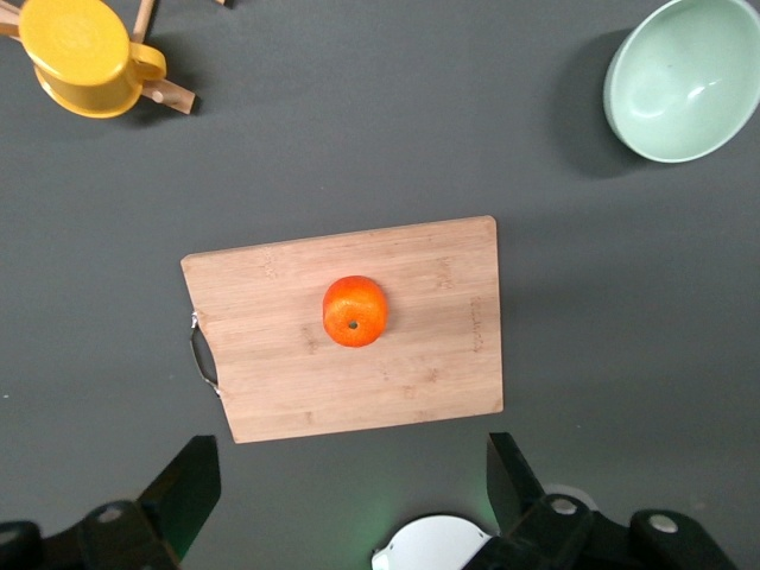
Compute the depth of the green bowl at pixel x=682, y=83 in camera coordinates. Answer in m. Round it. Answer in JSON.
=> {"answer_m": 0.44}
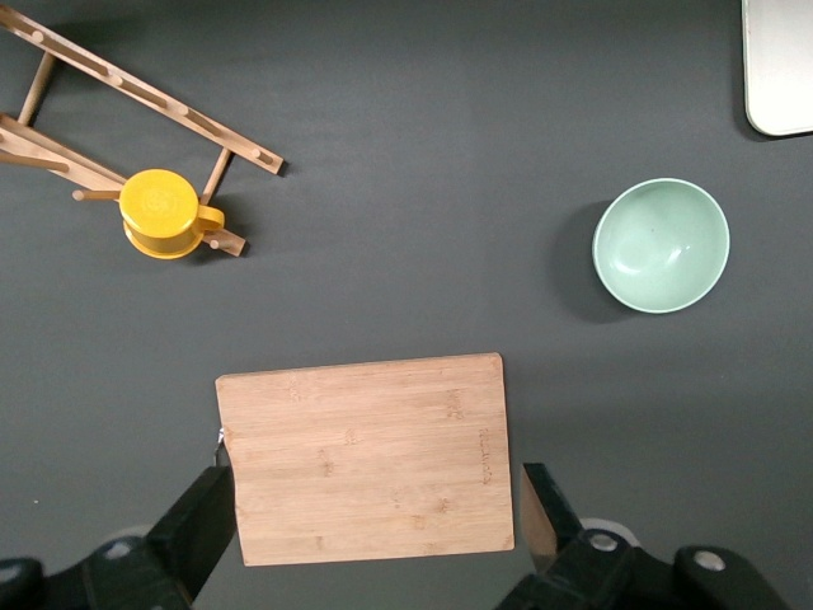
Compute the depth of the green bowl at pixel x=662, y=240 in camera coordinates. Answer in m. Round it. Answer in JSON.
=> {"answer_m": 0.53}
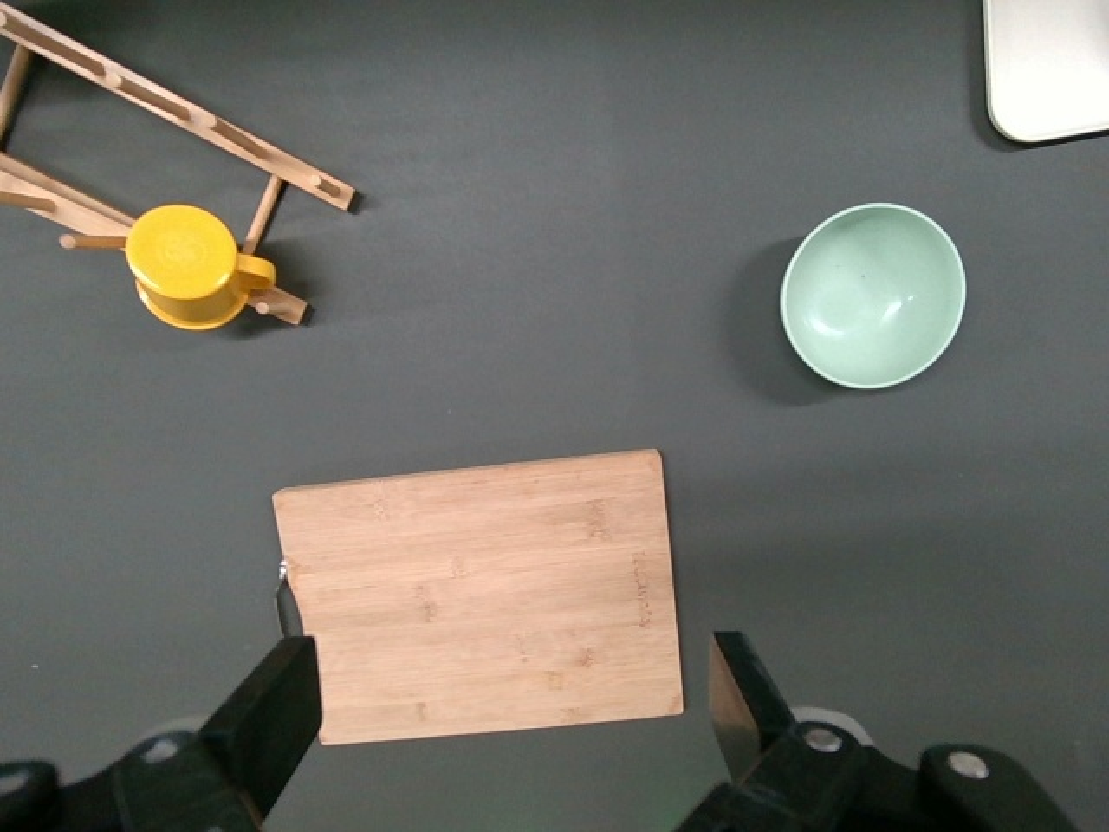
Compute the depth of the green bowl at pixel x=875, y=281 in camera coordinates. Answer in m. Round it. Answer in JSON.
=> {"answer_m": 0.53}
